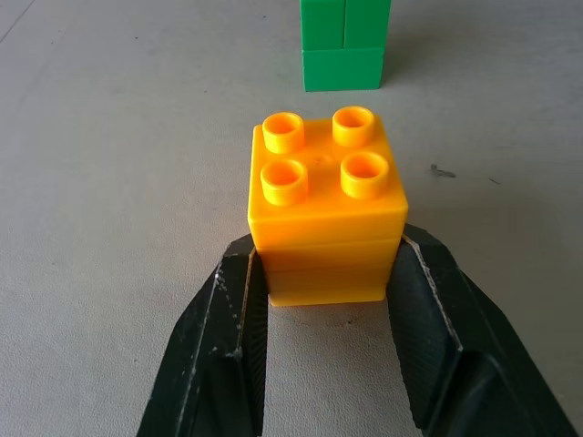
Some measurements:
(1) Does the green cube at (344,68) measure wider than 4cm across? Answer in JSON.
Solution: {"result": false}
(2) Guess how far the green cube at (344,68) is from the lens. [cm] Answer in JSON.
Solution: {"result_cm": 15.6}
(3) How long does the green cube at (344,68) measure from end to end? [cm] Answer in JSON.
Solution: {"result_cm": 3.4}
